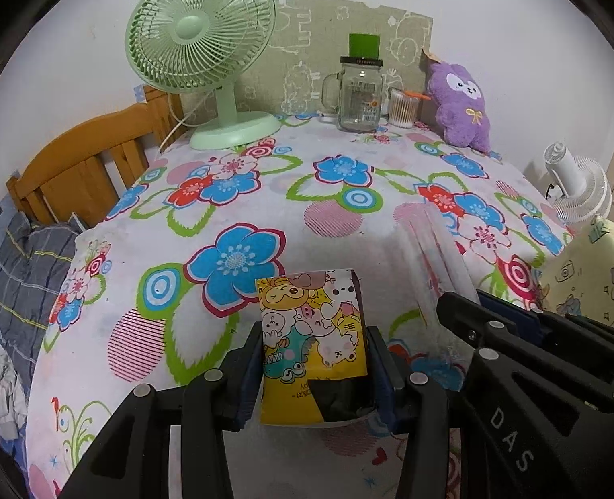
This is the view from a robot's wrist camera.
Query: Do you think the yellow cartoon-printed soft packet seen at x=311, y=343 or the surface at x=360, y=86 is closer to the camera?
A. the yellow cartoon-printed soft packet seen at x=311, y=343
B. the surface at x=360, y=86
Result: A
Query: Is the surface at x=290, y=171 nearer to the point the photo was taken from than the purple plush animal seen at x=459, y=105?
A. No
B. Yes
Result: B
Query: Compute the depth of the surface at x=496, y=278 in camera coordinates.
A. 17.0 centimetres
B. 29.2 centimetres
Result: A
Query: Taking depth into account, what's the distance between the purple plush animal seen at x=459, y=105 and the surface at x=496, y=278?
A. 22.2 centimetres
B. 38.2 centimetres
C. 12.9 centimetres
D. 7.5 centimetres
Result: B
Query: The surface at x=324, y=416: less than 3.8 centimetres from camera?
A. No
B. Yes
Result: A
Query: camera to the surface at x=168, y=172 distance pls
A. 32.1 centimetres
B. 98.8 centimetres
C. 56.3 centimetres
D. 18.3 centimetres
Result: A
